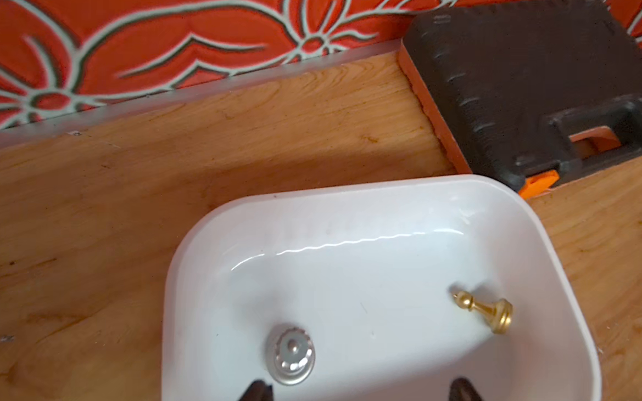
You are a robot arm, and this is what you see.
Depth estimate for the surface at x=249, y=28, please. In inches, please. 13.3 inches
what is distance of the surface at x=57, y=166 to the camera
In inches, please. 11.6 inches
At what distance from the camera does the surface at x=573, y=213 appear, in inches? 13.2 inches
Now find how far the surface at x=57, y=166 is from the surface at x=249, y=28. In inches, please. 7.2 inches
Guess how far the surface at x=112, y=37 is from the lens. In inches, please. 11.7 inches
